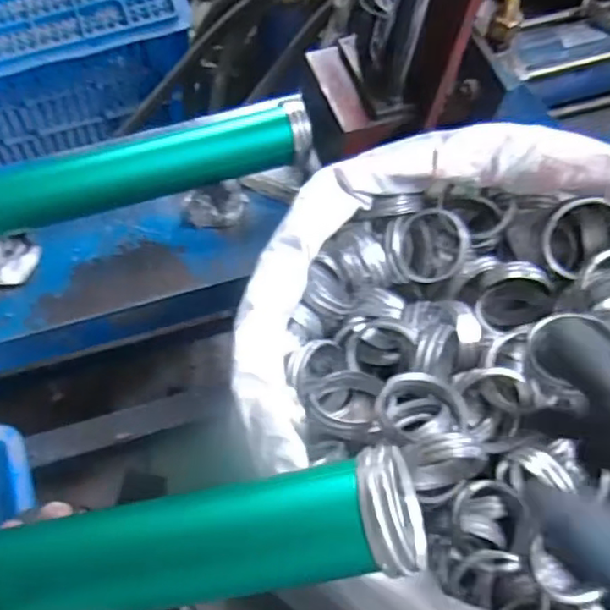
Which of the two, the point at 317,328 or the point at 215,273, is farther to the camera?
the point at 215,273

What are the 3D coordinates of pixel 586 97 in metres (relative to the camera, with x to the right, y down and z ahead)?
(0.258, -0.189, 0.630)

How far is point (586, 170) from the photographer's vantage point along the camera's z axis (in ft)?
1.517

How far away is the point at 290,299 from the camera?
44.2cm

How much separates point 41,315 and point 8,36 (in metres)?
0.552

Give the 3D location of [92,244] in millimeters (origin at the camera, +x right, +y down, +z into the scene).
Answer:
(-204, -56, 559)

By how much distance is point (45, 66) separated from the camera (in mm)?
854

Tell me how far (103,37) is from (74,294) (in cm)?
49.9

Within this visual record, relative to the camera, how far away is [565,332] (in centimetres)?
27.2

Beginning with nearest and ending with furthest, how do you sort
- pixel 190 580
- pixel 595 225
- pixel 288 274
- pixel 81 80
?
pixel 190 580
pixel 288 274
pixel 595 225
pixel 81 80

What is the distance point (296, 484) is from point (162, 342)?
785mm

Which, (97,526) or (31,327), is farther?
(31,327)

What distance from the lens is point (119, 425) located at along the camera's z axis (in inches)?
32.84

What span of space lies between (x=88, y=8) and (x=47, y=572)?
850 mm

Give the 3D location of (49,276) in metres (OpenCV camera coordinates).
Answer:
(-0.238, -0.025, 0.537)

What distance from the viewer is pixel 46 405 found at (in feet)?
3.258

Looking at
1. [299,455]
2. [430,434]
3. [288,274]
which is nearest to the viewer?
[299,455]

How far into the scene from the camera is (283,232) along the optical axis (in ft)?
1.454

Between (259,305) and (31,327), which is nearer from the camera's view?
(259,305)

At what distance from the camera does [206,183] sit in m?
0.593

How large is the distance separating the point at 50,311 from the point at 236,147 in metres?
0.227

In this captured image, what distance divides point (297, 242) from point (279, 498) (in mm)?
210

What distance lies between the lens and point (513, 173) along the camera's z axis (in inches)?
19.00
